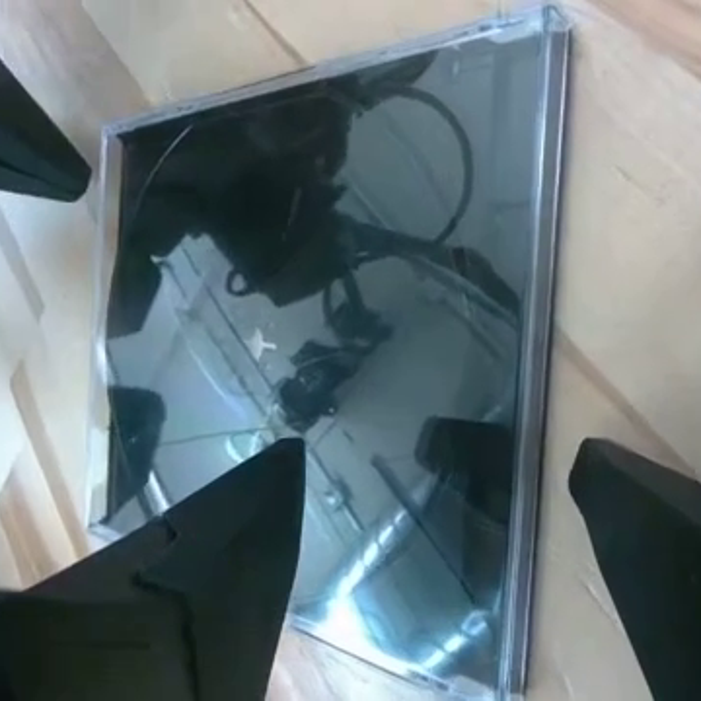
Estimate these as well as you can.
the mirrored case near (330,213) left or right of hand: left
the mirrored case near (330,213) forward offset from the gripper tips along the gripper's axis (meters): 0.053
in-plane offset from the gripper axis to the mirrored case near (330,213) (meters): left: 0.024, up: 0.035
